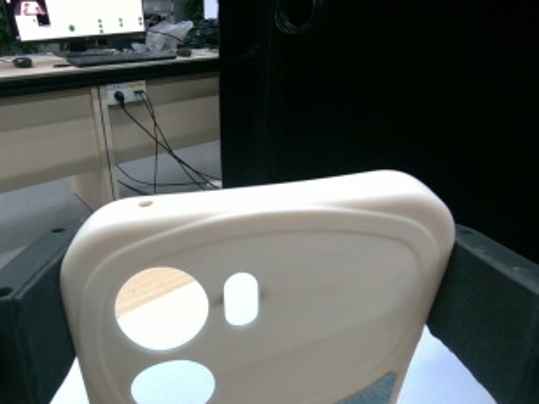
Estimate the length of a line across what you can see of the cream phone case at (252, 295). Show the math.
Physical size ~ 8.2 cm
Endpoints: (62, 295), (434, 295)
Apparent size = 434 - 62 = 372 px
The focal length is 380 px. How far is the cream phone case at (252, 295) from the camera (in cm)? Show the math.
Distance from the camera = focal length * physical size / apparent size = 380 * 8.2 / 372 = 8.4 cm
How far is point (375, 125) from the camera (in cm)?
114.3
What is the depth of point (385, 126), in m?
1.116
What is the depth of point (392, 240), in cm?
7.9
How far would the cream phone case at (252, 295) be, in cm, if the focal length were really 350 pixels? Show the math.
Distance from the camera = focal length * physical size / apparent size = 350 * 8.2 / 372 = 7.7 cm
